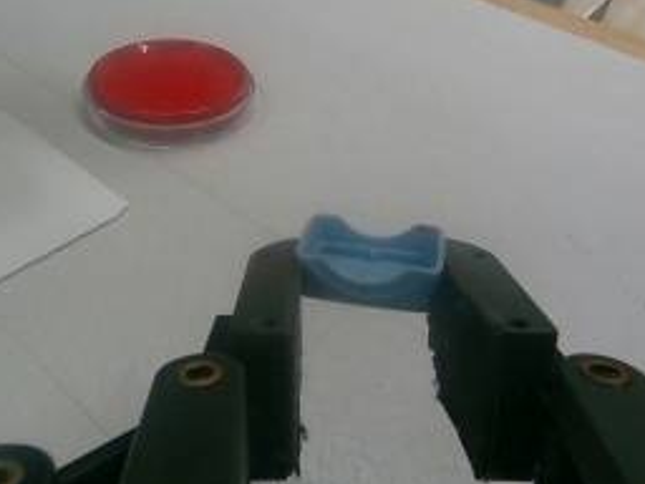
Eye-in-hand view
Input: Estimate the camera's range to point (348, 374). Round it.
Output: Roughly 7 in.
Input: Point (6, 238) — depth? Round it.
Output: Roughly 8 in.
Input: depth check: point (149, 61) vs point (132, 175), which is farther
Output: Point (149, 61).
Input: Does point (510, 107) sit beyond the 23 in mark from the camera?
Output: No.
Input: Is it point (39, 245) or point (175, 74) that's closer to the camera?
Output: Point (39, 245).
